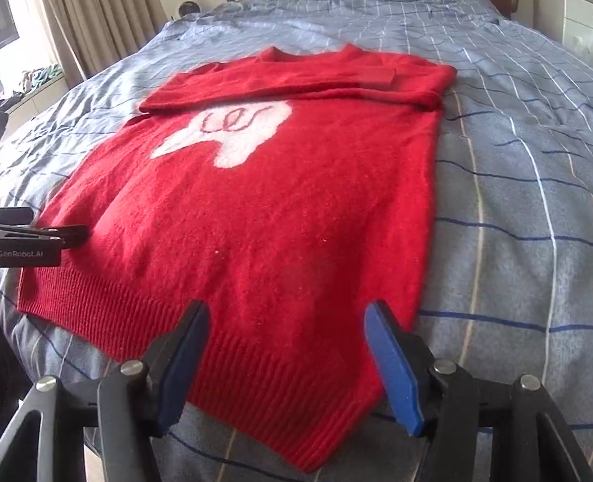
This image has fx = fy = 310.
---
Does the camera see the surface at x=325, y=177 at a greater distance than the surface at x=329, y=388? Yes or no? Yes.
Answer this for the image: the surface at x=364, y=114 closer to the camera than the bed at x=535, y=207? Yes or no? No.
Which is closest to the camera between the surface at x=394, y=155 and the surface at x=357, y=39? The surface at x=394, y=155.
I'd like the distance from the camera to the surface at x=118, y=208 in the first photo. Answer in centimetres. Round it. 21cm.
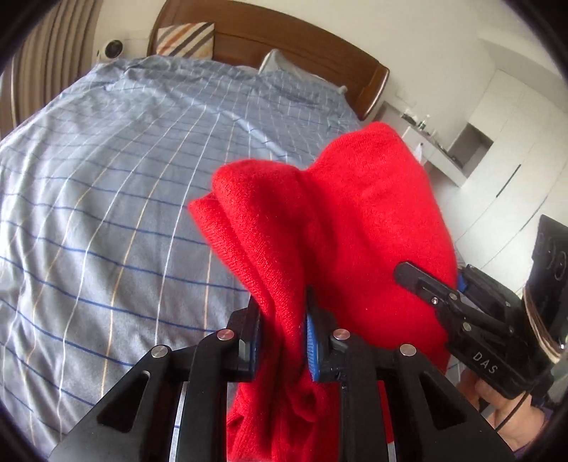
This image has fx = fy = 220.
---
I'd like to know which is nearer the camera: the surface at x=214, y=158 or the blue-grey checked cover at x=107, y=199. The blue-grey checked cover at x=107, y=199.
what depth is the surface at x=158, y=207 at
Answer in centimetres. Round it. 25cm.
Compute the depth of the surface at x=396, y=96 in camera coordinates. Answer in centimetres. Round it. 147cm.
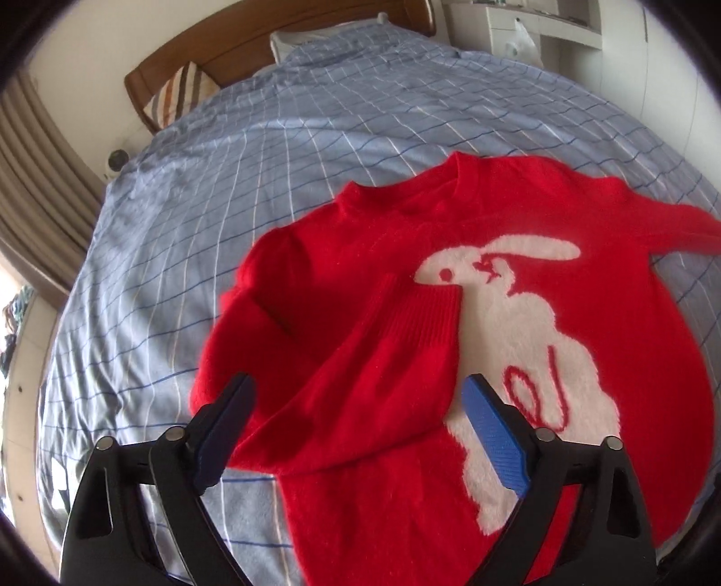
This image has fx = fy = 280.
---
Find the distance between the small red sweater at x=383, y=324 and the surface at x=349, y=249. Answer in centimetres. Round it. 8cm.
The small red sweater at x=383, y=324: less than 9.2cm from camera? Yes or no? No.
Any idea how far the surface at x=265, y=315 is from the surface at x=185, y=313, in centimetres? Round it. 12cm.
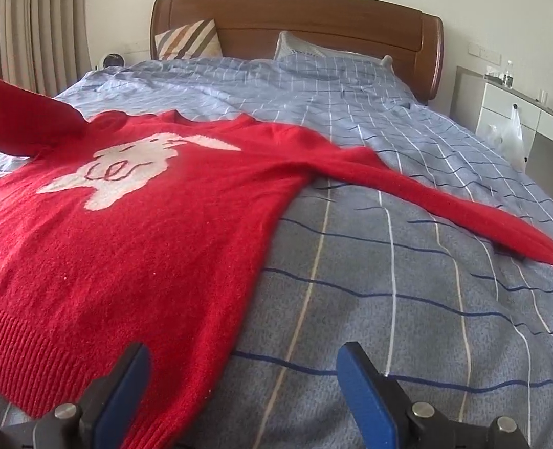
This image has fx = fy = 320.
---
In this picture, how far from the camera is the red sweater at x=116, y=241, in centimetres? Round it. 18cm.
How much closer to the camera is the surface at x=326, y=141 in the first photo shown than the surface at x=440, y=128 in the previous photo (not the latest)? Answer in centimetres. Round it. 10cm.
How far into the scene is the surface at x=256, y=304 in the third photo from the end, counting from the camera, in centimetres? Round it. 10cm.
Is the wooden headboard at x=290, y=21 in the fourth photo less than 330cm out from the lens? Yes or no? Yes.
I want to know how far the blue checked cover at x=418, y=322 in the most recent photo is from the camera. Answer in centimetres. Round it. 15cm.
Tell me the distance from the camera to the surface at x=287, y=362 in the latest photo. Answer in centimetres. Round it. 14cm.
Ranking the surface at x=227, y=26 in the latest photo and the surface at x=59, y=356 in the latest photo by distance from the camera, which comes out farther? The surface at x=227, y=26 in the latest photo.
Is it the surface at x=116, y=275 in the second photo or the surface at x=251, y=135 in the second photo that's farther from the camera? The surface at x=251, y=135 in the second photo.
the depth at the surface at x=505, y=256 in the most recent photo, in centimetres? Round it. 23cm.
